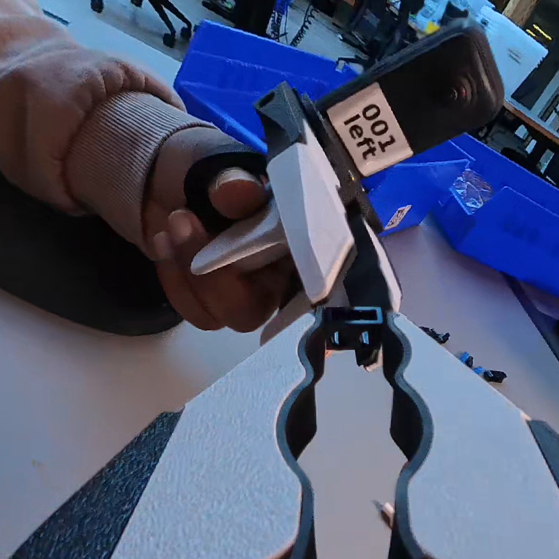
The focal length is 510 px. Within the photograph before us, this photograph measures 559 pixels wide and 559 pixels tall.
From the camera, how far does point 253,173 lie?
8.60 inches

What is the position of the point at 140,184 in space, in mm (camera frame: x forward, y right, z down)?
(276, -63, -41)

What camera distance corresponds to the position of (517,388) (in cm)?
43.4

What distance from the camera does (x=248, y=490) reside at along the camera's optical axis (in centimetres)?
7.7

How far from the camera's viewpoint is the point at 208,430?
0.091m

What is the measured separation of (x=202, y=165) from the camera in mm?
248

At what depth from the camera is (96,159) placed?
28.9 cm

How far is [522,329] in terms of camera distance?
1.814 ft

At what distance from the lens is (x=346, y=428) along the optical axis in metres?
0.298

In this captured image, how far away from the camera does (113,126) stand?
0.288 metres
